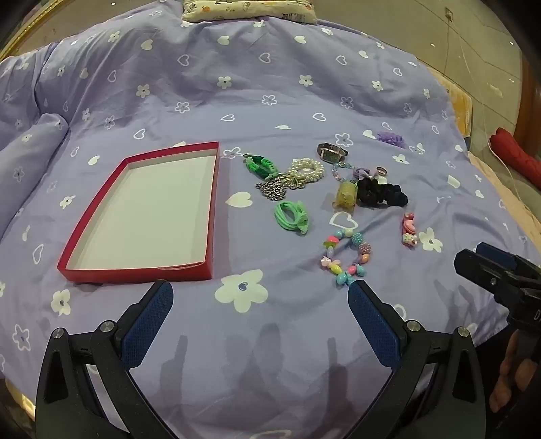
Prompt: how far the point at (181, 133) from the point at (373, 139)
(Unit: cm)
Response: 46.8

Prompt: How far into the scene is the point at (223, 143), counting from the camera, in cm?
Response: 42.5

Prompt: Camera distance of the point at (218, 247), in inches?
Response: 8.8

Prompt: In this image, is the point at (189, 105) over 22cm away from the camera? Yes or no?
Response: Yes.

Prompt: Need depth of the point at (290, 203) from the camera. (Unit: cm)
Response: 25.7

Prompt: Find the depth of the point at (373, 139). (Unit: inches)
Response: 16.6

